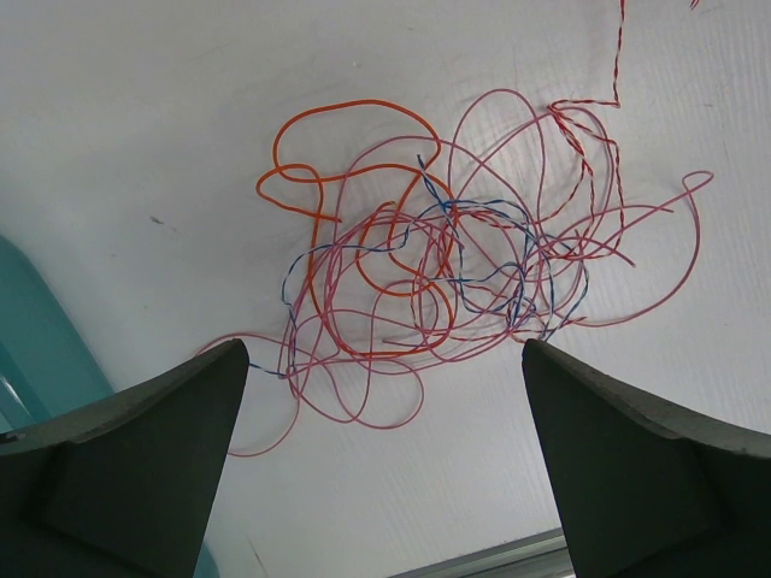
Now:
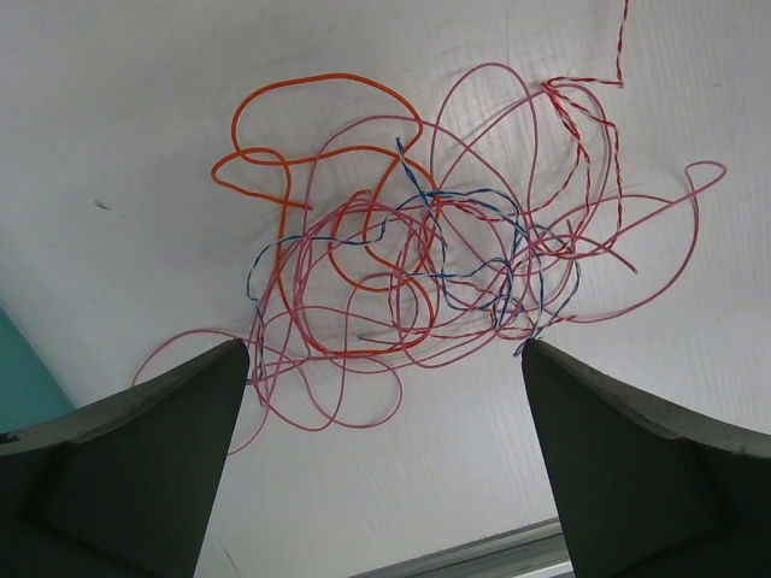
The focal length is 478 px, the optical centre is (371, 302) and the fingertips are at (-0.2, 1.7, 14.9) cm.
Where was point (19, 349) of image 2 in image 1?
[79, 352]
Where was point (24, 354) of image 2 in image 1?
[82, 356]
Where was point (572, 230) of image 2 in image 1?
[580, 238]
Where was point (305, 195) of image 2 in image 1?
[335, 209]
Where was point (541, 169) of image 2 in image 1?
[549, 184]
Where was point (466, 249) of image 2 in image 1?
[482, 257]
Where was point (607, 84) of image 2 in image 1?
[605, 105]
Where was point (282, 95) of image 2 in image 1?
[316, 121]
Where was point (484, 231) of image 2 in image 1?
[498, 240]
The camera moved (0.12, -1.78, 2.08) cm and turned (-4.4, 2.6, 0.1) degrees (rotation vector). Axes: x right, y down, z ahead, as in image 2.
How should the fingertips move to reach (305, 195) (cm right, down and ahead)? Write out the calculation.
Same point in image 1: (335, 209)
Lens distortion: small
Without the rotation = (335, 209) rotated by (4.4, -2.6, -0.1) degrees = (312, 170)
Disparity in y = 170 - 195 = -25 px
Pixels from centre = 170 - 302 = -132 px
Depth = (focal length · move down - pixels from centre · move ahead) / disparity = (478 · (-1.78) - (-132) · 2.08) / (-25) = (-850.84 - (-274.56)) / (-25) = -576.28 / (-25) = 23.1 cm
Right of the camera = (x - centre x) · depth / focal length = (305 - 371) · 23.1 / 478 = -3.2 cm
Down from the camera = (y - centre y) · depth / focal length = (195 - 302) · 23.1 / 478 = -5.2 cm
From the fingertips = (right, down, depth) - fingertips = (-3.2, -5.2, 23.1) - (-0.2, 1.7, 14.9) = (-3.0, -6.9, 8.2) cm
Would the fingertips close on that exact spot? no
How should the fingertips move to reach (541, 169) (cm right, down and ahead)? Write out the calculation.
Same point in image 1: (549, 184)
Lens distortion: small
Without the rotation = (549, 184) rotated by (4.4, -2.6, -0.1) degrees = (528, 146)
Disparity in y = 146 - 169 = -23 px
Pixels from centre = 146 - 302 = -156 px
Depth = (focal length · move down - pixels from centre · move ahead) / disparity = (478 · (-1.78) - (-156) · 2.08) / (-23) = (-850.84 - (-324.48)) / (-23) = -526.36 / (-23) = 22.9 cm
Right of the camera ≈ 8.4 cm
Down from the camera ≈ -6.5 cm
From the fingertips = (right, down, depth) - fingertips = (8.4, -6.5, 22.9) - (-0.2, 1.7, 14.9) = (8.6, -8.2, 8.0) cm
Would the fingertips close on that exact spot? no
